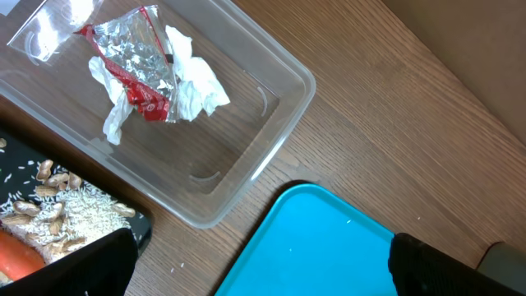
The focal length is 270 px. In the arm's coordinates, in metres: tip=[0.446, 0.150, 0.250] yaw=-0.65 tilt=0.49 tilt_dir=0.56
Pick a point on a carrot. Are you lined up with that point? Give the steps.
Carrot: pixel (20, 259)
Going straight down, the gripper lands at: (226, 174)
Gap right in the picture ≈ -0.220 m
Gap up in the picture ≈ -0.088 m
Picture right, in the arm's axes = (cos(yaw), sin(yaw)) = (cos(-0.65), sin(-0.65)) = (0.796, -0.605)
Picture up, in the arm's axes = (-sin(yaw), cos(yaw)) = (0.605, 0.796)
Move = gap right · picture right + gap up · picture up = -0.220 · (0.796, -0.605) + (-0.088) · (0.605, 0.796) = (-0.228, 0.063) m
Target = tip + move = (0.446, 0.150) + (-0.228, 0.063) = (0.218, 0.213) m
Length of the move = √((-0.228)² + 0.063²) = 0.237 m
Lined up (within 0.02 m)? 0.237 ≥ 0.02, so no
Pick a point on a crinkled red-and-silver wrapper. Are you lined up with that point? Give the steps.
Crinkled red-and-silver wrapper: pixel (128, 40)
Going straight down, the gripper lands at: (226, 174)
Gap right in the picture ≈ -0.105 m
Gap up in the picture ≈ 0.143 m
Picture right, in the arm's axes = (cos(yaw), sin(yaw)) = (cos(-0.65), sin(-0.65)) = (0.796, -0.605)
Picture up, in the arm's axes = (-sin(yaw), cos(yaw)) = (0.605, 0.796)
Move = gap right · picture right + gap up · picture up = -0.105 · (0.796, -0.605) + 0.143 · (0.605, 0.796) = (0.003, 0.177) m
Target = tip + move = (0.446, 0.150) + (0.003, 0.177) = (0.449, 0.327) m
Length of the move = √(0.003² + 0.177²) = 0.177 m
Lined up (within 0.02 m)? 0.177 ≥ 0.02, so no
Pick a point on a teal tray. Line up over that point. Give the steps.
Teal tray: pixel (315, 253)
Going straight down, the gripper lands at: (226, 174)
Gap right in the picture ≈ 0.121 m
Gap up in the picture ≈ -0.109 m
Picture right, in the arm's axes = (cos(yaw), sin(yaw)) = (cos(-0.65), sin(-0.65)) = (0.796, -0.605)
Picture up, in the arm's axes = (-sin(yaw), cos(yaw)) = (0.605, 0.796)
Move = gap right · picture right + gap up · picture up = 0.121 · (0.796, -0.605) + (-0.109) · (0.605, 0.796) = (0.030, -0.160) m
Target = tip + move = (0.446, 0.150) + (0.030, -0.160) = (0.476, -0.010) m
Length of the move = √(0.030² + (-0.160)²) = 0.163 m
Lined up to begin with (within 0.02 m)? 0.163 ≥ 0.02, so no
